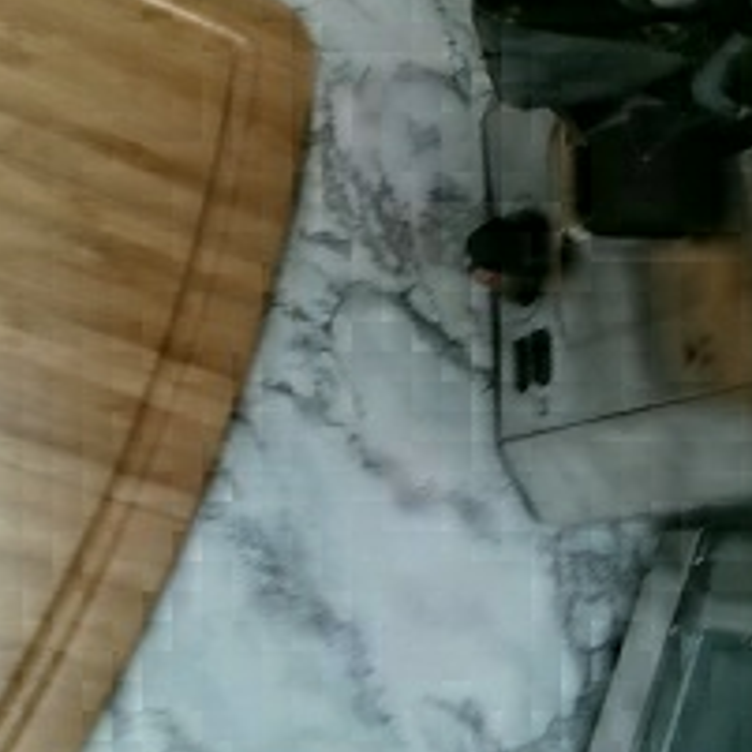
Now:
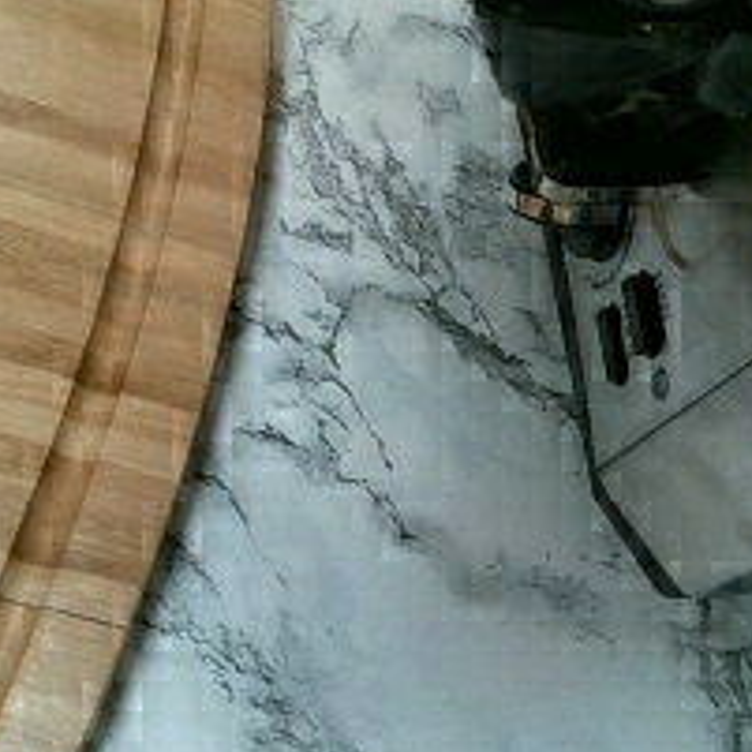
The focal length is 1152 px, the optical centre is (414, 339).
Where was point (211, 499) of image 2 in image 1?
[239, 430]
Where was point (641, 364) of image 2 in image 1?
[534, 387]
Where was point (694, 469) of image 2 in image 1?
[558, 464]
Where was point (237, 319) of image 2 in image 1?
[266, 306]
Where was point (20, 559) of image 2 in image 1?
[121, 473]
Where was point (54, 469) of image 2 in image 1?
[144, 414]
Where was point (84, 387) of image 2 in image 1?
[164, 358]
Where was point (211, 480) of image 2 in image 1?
[240, 418]
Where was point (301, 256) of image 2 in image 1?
[313, 256]
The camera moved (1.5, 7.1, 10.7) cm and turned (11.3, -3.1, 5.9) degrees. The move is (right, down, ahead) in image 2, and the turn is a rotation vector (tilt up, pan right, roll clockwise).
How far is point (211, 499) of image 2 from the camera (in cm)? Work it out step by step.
Same point in image 1: (239, 430)
Lens distortion: small
With the camera's turn undone = (239, 430) rotated by (-11.3, 3.1, -5.9) degrees = (320, 679)
Parallax in y = 679 - 499 = 180 px
Pixels from centre = 679 - 339 = 340 px
Depth = (focal length * move down - pixels from centre * move ahead) / parallax = (1152 * 7.1 - 340 * 10.7) / 180 = (8179.2 - 3638) / 180 = 4541.2 / 180 = 25.2 cm
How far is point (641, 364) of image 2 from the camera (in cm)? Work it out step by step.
Same point in image 1: (534, 387)
Lens distortion: small
With the camera's turn undone = (534, 387) rotated by (-11.3, 3.1, -5.9) degrees = (618, 604)
Parallax in y = 604 - 364 = 240 px
Pixels from centre = 604 - 339 = 265 px
Depth = (focal length * move down - pixels from centre * move ahead) / parallax = (1152 * 7.1 - 265 * 10.7) / 240 = (8179.2 - 2835.5) / 240 = 5343.7 / 240 = 22.3 cm
